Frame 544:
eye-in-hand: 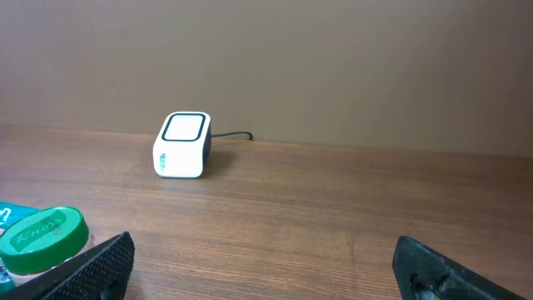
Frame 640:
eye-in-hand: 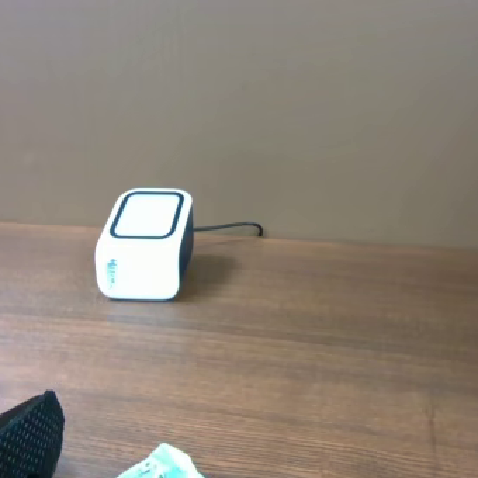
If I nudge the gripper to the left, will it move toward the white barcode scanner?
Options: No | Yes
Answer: Yes
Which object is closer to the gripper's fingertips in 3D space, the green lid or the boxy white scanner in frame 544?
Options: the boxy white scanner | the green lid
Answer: the green lid
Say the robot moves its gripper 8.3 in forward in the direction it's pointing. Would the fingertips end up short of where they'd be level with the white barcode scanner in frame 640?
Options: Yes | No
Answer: Yes
